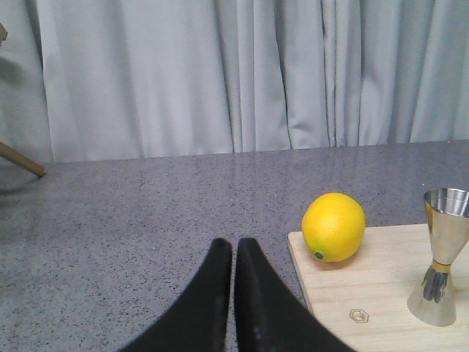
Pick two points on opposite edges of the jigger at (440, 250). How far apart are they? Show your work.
True span ~ 12.3 cm
Opposite edges: (429, 323), (451, 188)
Span in the image = sqrt((451 - 429)**2 + (323 - 188)**2) = 137 px
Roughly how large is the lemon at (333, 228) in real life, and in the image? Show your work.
True span ~ 7.5 cm
Opposite edges: (333, 193), (333, 261)
Span in the image = 261 - 193 = 68 px
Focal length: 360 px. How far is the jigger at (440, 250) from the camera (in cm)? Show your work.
Depth = focal length * true span / span in the image = 360 * 12.3 / 137 = 32.3 cm
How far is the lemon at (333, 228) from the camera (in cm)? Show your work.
Depth = focal length * true span / span in the image = 360 * 7.5 / 68 = 39.7 cm
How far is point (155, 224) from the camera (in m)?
0.526
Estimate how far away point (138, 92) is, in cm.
71.3
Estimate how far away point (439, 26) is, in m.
0.680
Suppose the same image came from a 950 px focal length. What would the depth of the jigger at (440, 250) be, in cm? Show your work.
Depth = focal length * true span / span in the image = 950 * 12.3 / 137 = 85.3 cm
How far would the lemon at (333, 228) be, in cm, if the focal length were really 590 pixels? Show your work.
Depth = focal length * true span / span in the image = 590 * 7.5 / 68 = 65.1 cm
